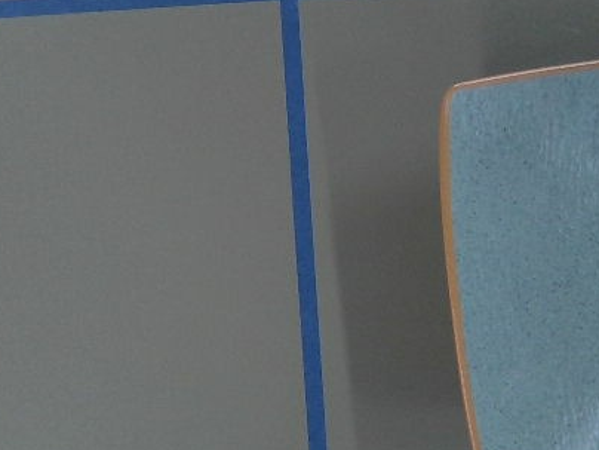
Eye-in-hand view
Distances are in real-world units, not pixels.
From the spot at pixel (447, 23) to the spot at pixel (291, 141) it is 109 mm.
In this image, the depth of the spot at pixel (334, 275) is roughly 387 mm.
From the viewpoint of this photo, the spot at pixel (125, 343) is 380 mm away.
The camera sees the spot at pixel (291, 141) at a depth of 387 mm.
Comparing the spot at pixel (547, 39) and the spot at pixel (503, 308), the smaller distance from the camera belongs to the spot at pixel (503, 308).
The spot at pixel (447, 23) sits 391 mm from the camera.
